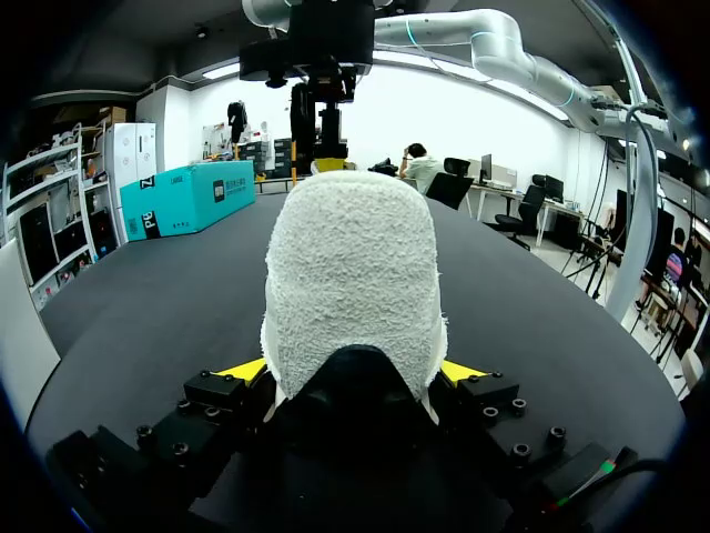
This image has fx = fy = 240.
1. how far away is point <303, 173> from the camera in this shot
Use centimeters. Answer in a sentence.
Its depth is about 247.9 centimeters.
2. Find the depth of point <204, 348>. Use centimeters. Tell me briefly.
About 15.0 centimeters.
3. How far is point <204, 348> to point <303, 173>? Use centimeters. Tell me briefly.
265.3 centimeters or so.
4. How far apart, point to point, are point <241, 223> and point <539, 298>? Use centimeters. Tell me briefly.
Roughly 57.7 centimeters in a straight line.
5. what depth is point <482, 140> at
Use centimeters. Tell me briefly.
About 277.9 centimeters.
